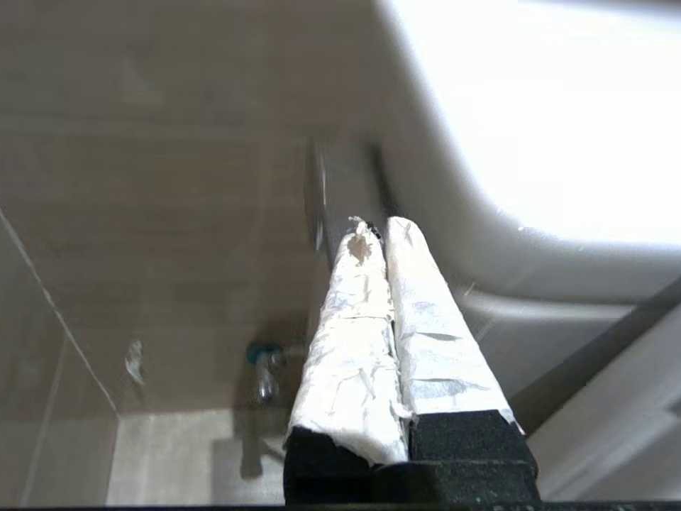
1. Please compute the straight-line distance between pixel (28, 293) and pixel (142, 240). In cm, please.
about 14.3 cm
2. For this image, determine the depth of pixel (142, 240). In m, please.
about 0.461 m
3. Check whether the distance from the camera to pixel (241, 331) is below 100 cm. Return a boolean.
true
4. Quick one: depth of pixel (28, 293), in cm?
about 47.9 cm
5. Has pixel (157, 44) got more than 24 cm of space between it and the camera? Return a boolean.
true
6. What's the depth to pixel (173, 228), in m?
about 0.461 m
